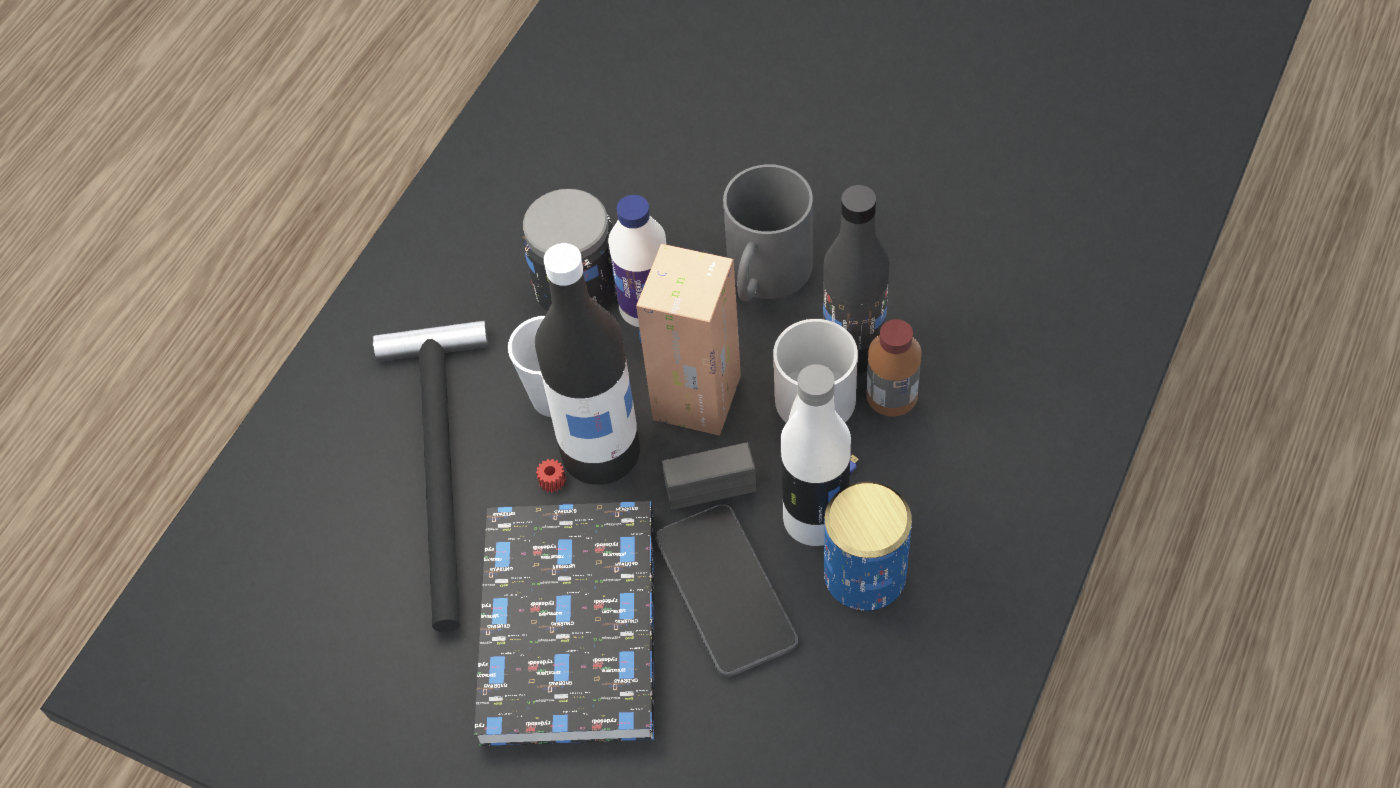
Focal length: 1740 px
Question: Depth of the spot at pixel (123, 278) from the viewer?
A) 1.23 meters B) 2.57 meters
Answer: B

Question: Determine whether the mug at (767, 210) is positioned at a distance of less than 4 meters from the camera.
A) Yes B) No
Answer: A

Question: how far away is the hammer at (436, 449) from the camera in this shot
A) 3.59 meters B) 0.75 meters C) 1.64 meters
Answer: C

